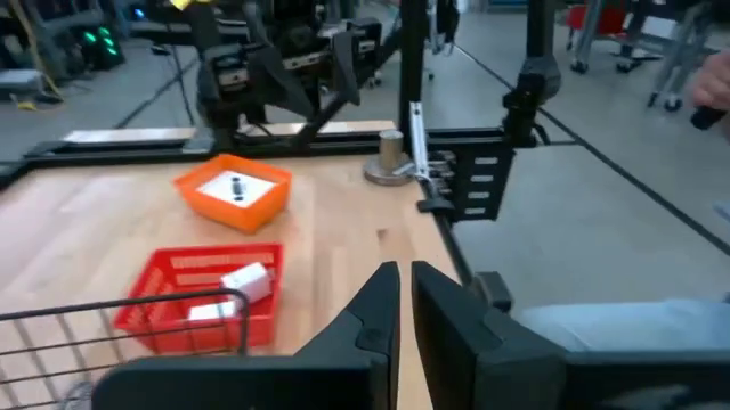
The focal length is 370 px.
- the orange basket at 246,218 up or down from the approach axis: down
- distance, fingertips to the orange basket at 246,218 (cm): 44.1
